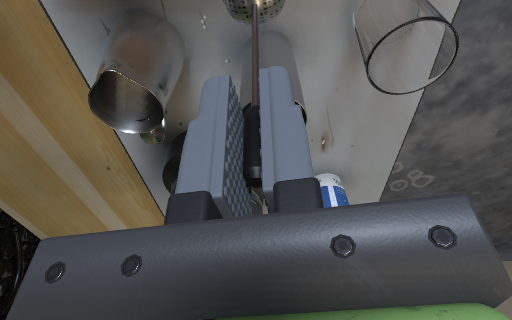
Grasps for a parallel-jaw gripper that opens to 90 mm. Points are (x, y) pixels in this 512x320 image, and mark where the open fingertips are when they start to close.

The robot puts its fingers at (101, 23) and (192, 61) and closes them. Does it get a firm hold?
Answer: No

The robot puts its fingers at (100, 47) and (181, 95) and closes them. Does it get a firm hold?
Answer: Yes

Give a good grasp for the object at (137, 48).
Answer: [[95, 50], [181, 84]]

